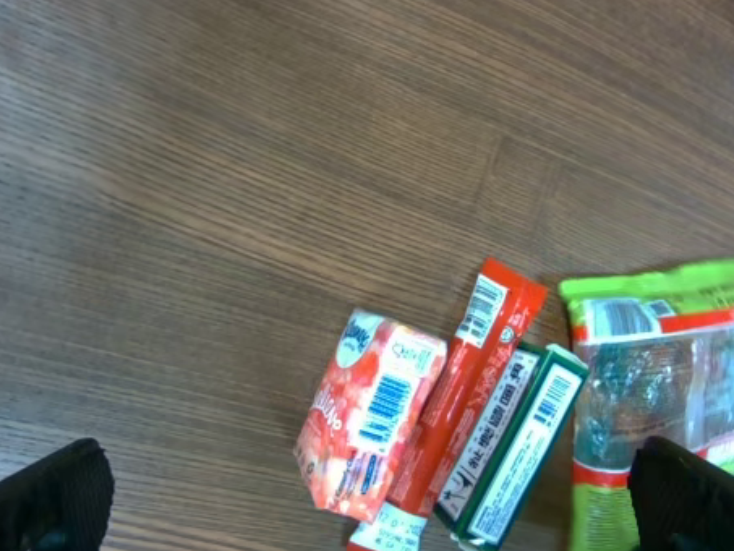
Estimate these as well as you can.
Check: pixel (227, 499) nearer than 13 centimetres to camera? no
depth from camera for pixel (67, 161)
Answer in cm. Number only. 20.8
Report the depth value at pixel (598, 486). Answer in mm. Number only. 272
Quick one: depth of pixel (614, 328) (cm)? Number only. 27.4
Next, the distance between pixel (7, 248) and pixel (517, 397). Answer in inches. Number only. 8.7
